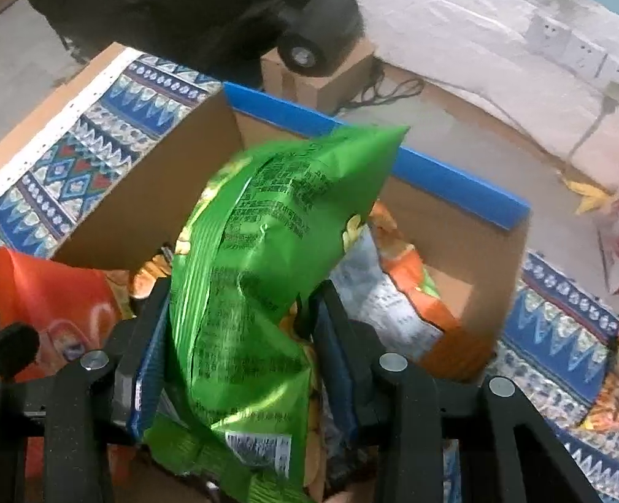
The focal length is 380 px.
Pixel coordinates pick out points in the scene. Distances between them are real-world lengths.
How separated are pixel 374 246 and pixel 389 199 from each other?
0.171ft

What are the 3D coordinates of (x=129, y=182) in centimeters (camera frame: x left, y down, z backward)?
(11.2, -4.2, -21.5)

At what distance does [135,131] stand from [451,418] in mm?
407

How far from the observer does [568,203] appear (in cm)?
73.0

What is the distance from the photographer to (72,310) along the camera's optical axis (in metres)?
0.17

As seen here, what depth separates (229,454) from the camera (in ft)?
0.32

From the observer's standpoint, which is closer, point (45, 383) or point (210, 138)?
point (45, 383)

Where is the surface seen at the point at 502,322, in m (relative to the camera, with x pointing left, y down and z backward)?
(-0.088, 0.034, -0.154)

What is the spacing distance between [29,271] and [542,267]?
351 millimetres

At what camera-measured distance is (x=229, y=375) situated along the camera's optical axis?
8.9 cm

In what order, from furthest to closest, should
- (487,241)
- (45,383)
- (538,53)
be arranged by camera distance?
(538,53) > (487,241) > (45,383)

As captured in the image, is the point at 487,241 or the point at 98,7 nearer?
the point at 487,241

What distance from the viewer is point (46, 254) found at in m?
0.31

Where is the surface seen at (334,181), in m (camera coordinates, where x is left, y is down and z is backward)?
(-0.007, -0.019, -0.101)

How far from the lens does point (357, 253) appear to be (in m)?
0.20

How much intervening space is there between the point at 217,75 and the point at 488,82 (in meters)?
0.60

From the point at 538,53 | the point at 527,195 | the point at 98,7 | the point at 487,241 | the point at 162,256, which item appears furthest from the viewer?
the point at 527,195

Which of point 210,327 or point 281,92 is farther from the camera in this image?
point 281,92

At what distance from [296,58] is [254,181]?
71.6 centimetres

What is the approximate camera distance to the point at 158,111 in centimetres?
37.9

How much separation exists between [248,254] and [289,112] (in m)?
0.17

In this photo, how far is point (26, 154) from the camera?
1.162 ft

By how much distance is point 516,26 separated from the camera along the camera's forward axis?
22.54 inches
